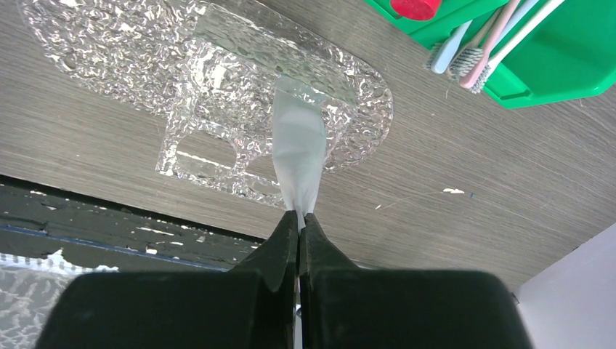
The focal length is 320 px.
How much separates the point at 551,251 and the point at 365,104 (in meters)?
0.418

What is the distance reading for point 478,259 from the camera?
46.5cm

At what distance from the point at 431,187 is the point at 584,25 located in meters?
0.190

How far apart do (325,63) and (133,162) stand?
19.8 centimetres

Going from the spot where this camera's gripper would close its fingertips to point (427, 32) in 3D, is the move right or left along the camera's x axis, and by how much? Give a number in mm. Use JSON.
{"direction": "right", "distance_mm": 85}

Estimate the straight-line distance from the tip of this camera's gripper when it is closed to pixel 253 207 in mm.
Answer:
204

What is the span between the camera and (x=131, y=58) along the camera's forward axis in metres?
0.235

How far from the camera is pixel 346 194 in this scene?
1.150 feet

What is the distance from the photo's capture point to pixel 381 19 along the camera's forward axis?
0.239 m

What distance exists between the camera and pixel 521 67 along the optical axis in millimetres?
256

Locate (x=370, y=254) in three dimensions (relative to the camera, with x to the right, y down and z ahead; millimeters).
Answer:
(90, 103, 425)

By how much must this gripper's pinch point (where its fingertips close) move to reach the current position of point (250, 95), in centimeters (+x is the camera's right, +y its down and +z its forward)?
(-2.7, -6.4, 2.4)

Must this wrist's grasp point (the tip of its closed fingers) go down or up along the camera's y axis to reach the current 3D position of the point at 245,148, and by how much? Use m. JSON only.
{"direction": "up", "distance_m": 0.037}

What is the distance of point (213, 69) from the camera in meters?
0.161

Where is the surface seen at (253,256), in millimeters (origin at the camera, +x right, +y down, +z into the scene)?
(-14, 22, 90)

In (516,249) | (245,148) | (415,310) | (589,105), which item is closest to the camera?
(415,310)

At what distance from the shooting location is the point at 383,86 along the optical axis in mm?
272

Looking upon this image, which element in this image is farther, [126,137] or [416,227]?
[416,227]

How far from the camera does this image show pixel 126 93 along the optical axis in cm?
25.0

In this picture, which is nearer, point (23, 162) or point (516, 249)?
point (23, 162)

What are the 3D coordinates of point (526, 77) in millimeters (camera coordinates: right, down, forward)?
(178, -81, 249)

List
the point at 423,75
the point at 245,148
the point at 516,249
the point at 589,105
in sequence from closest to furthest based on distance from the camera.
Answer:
the point at 245,148
the point at 423,75
the point at 589,105
the point at 516,249

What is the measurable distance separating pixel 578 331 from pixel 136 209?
0.644 m

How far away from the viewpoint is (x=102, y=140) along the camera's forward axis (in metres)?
0.276

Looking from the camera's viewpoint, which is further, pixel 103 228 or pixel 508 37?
pixel 103 228

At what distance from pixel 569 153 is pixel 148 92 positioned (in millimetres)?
438

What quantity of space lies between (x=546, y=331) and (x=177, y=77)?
65.5 centimetres
